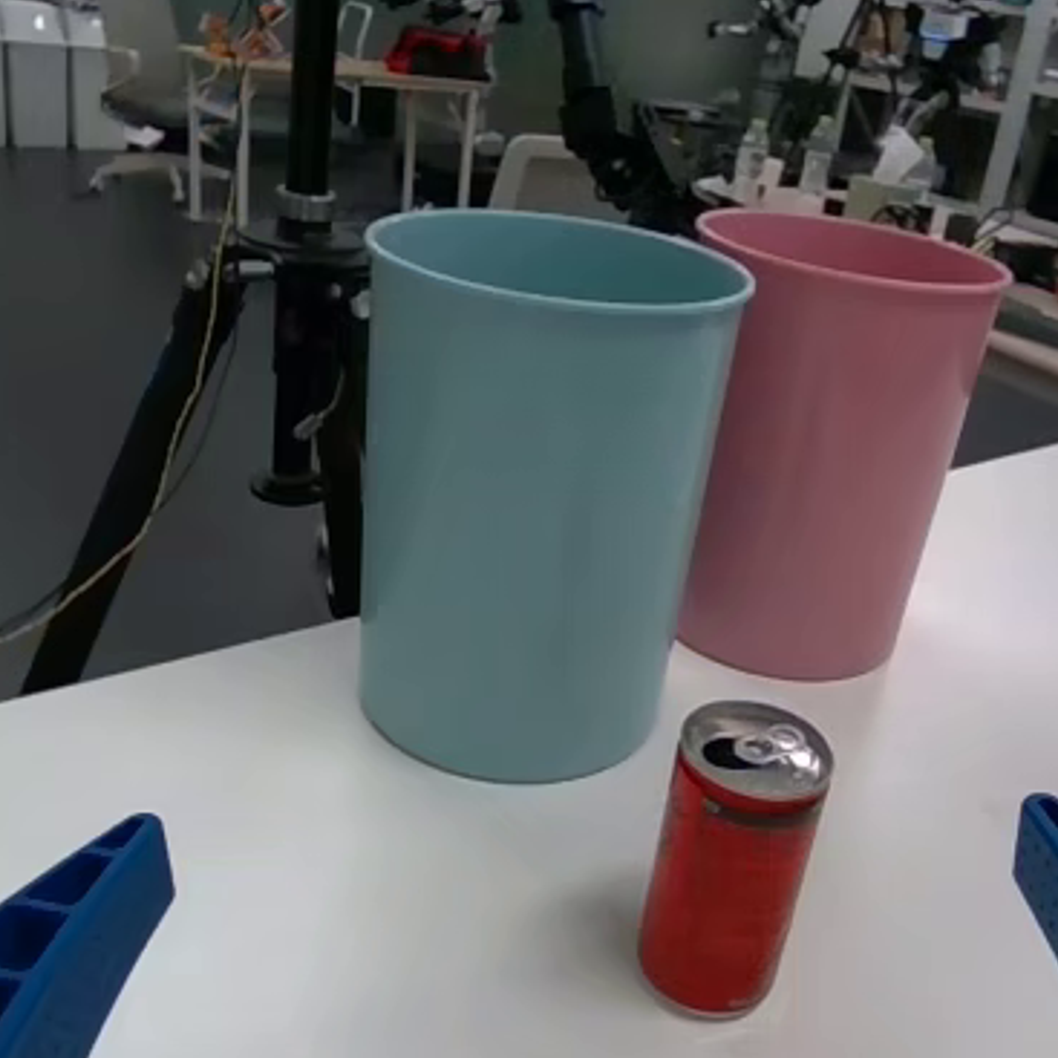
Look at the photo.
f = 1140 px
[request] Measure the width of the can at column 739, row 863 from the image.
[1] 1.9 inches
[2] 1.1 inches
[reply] 1
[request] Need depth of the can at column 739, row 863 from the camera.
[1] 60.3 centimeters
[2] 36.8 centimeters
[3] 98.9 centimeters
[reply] 2
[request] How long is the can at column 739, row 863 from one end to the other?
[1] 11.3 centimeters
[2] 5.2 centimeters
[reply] 1
